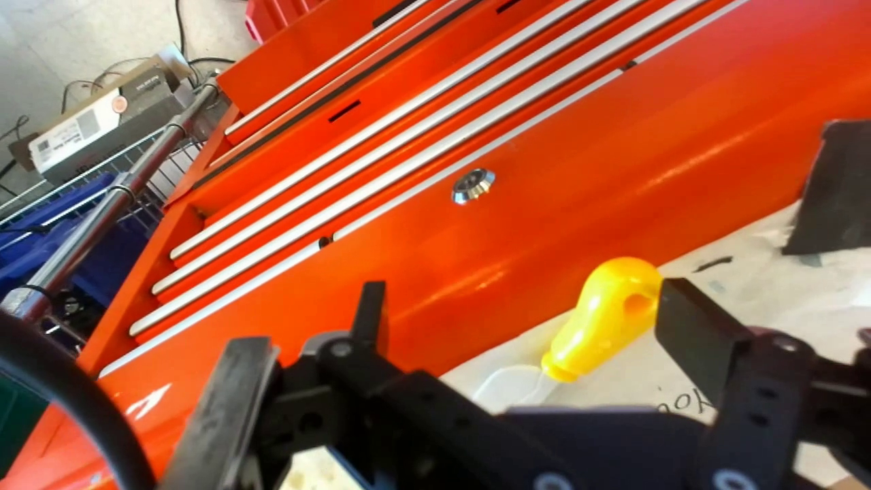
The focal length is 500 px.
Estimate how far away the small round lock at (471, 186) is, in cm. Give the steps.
Actual span ~ 2.2 cm
Endpoints: (453, 198), (493, 172)
Span in the image = sqrt((493 - 453)**2 + (198 - 172)**2) = 48 px
Depth = focal length * actual span / span in the image = 500 * 2.2 / 48 = 22.9 cm
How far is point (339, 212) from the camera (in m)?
0.319
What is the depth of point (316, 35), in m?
0.664
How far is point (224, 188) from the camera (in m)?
0.499
